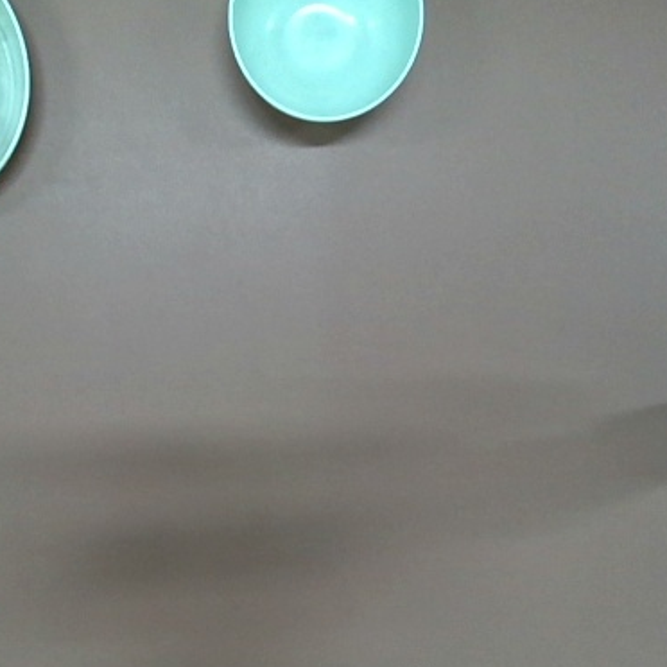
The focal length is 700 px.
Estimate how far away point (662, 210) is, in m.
0.57
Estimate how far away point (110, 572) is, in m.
0.61
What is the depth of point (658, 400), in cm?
60.0
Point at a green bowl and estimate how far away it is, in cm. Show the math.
Location: (325, 54)
Edge pixels: (235, 54), (416, 54)
Span in the image = 416 - 235 = 181 px
True span ≈ 12.9 cm
Distance from the camera = focal length · true span / span in the image = 700 · 12.9 / 181 = 49.9 cm
